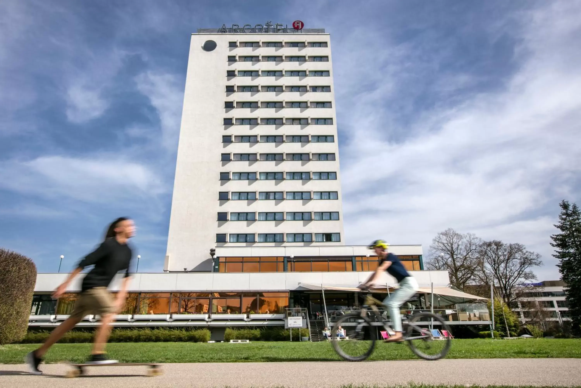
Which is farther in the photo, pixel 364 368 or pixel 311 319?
pixel 311 319

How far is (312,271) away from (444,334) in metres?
29.0

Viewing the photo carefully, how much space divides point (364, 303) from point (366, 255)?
1275 inches

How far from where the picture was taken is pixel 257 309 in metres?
33.4

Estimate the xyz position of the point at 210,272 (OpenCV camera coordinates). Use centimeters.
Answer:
(-711, 699, 3444)

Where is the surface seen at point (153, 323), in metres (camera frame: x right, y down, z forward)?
(-11.08, 10.47, 31.28)

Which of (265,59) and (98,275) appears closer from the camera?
(98,275)

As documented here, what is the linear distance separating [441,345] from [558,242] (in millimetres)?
43555

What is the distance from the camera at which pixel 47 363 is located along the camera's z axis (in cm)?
720

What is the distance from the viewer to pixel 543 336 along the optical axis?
4238cm

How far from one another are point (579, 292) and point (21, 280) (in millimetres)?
44282

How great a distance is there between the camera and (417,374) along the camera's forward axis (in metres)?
5.39

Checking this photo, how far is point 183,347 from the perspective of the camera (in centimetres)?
1359

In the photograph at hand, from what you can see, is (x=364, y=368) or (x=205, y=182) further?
(x=205, y=182)

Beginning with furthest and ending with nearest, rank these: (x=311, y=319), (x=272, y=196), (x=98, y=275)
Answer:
(x=272, y=196) > (x=311, y=319) > (x=98, y=275)

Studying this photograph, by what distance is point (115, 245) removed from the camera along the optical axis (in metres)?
5.08

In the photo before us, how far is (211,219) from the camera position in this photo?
45250 millimetres

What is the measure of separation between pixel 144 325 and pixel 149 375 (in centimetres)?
2881

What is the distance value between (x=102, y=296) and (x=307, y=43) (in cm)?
5571

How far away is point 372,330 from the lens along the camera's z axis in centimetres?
682

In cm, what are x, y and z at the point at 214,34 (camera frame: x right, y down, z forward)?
(-1108, -2321, 5622)

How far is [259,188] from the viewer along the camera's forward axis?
47.4 meters

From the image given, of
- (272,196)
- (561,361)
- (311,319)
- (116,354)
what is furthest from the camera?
(272,196)
